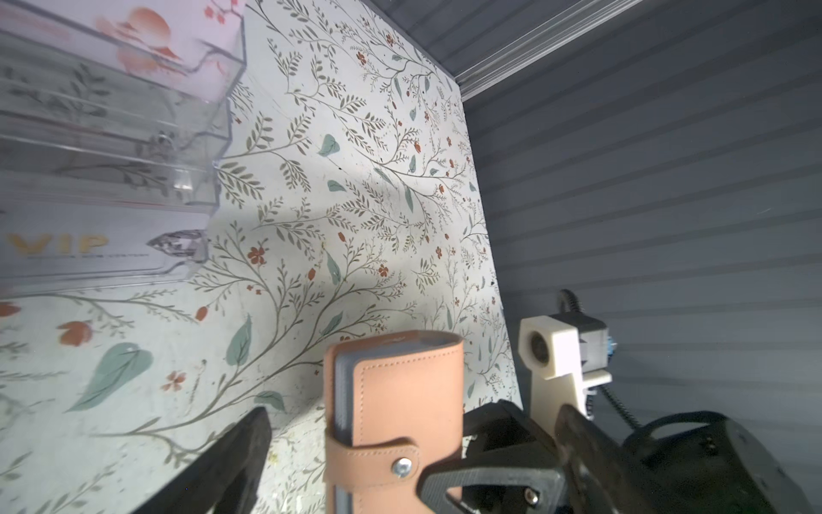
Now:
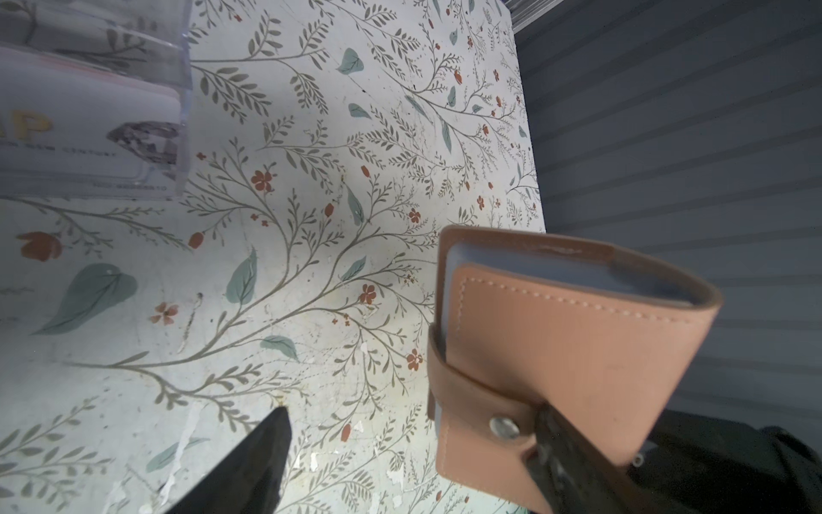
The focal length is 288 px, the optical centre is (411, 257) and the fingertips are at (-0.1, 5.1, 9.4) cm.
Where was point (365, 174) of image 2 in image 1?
[341, 239]
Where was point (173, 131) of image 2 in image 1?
[198, 234]
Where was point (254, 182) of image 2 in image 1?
[250, 257]
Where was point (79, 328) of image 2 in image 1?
[104, 402]
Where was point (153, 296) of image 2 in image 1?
[165, 366]
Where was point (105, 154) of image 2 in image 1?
[140, 255]
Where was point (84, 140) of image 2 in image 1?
[127, 248]
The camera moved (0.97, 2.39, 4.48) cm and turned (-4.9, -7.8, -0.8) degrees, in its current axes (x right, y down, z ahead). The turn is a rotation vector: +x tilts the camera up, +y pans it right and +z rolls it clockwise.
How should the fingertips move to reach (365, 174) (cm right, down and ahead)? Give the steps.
In image 1: (341, 239)
Lens distortion: small, but non-square pixels can throw off triangulation
Depth ≈ 24.4 cm
Right of the camera ≈ -3.9 cm
Down from the camera ≈ -6.6 cm
From the fingertips = (right, down, depth) - fingertips = (-3.9, -6.6, 24.4) - (-0.1, 5.1, 9.4) = (-3.8, -11.7, 15.0) cm
Between the fingers? no
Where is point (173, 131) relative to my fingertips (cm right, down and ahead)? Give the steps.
In image 1: (198, 234)
Lens distortion: small
Corrected for the turn = (198, 234) rotated by (4.9, 7.8, 0.8) degrees = (252, 209)
Parallax in x = 252 - 173 = 79 px
Pixels from centre = 252 - 411 = -159 px
Depth = (focal length × move right - pixels from centre × move ahead) / parallax = (288 × 0.97 - (-159) × 4.48) / 79 = (279.36 - (-712.32)) / 79 = 991.68 / 79 = 12.6 cm
Right of the camera ≈ -10.4 cm
Down from the camera ≈ -5.1 cm
From the fingertips = (right, down, depth) - fingertips = (-10.4, -5.1, 12.6) - (-0.1, 5.1, 9.4) = (-10.3, -10.2, 3.2) cm
Between the fingers? no
